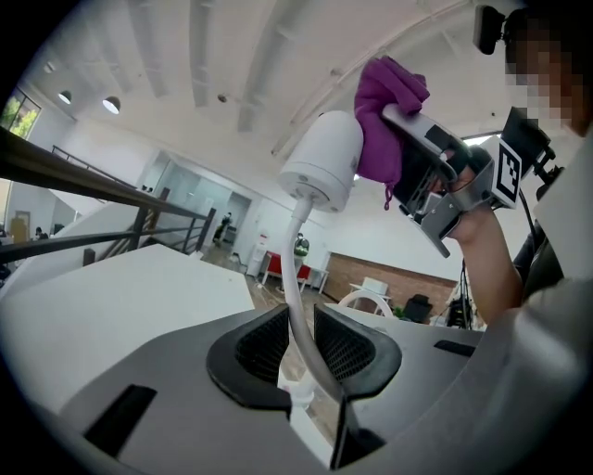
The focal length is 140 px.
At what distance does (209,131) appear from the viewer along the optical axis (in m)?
3.150

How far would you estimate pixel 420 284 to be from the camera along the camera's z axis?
2334 mm

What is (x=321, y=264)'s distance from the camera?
16.862 feet

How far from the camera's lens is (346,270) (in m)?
4.122

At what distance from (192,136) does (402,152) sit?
17.046 feet

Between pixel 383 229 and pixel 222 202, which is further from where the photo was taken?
pixel 222 202

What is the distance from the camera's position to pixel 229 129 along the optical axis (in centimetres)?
338.7

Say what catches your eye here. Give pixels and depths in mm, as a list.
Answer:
- bunched cloth [376,144]: 132 mm

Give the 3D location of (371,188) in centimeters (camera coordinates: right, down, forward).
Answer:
(202.9, -139.5, 375.2)

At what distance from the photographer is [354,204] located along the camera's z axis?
458.8 centimetres

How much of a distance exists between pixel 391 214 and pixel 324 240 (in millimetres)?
2467

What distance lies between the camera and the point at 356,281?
371.2cm

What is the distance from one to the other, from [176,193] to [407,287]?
7827 millimetres

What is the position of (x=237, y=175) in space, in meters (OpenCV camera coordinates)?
(-1.909, -1.807, 3.777)

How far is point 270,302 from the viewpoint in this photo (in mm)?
2488

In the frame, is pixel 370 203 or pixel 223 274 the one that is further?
pixel 370 203

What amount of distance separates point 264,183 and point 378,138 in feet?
14.704

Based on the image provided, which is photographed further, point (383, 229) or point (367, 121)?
point (383, 229)
